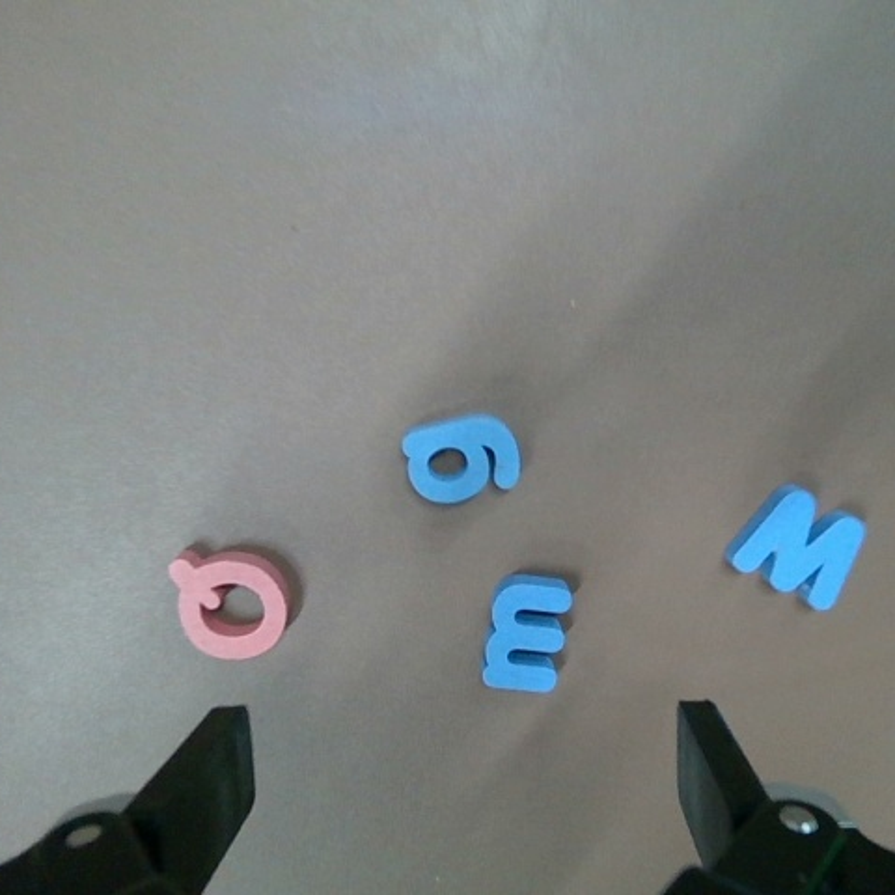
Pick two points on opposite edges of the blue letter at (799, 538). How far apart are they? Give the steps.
Physical size ~ 3.0 cm
Edge pixels: (774, 589), (816, 505)
Apparent size = sqrt((816 - 774)**2 + (589 - 505)**2) = 94 px
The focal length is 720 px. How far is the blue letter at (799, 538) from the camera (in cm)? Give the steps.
Distance from the camera = focal length * physical size / apparent size = 720 * 3.0 / 94 = 23.0 cm
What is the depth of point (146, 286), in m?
0.200
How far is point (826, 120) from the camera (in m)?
0.204
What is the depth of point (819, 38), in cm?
19.9
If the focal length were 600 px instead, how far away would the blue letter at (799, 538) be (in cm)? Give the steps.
Distance from the camera = focal length * physical size / apparent size = 600 * 3.0 / 94 = 19.1 cm
